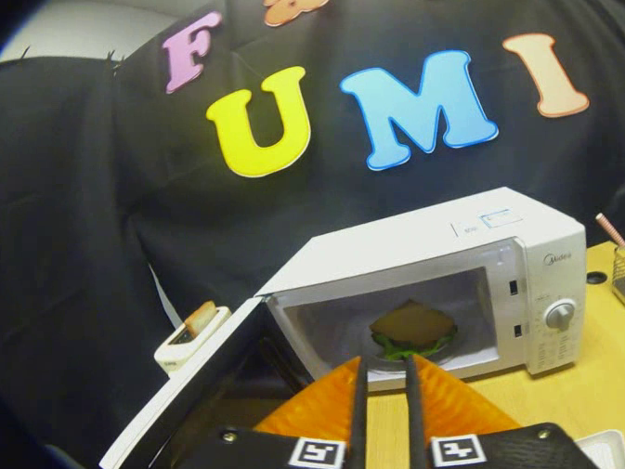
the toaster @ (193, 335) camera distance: 495 mm
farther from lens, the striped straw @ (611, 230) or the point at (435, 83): the point at (435, 83)
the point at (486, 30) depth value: 524 mm
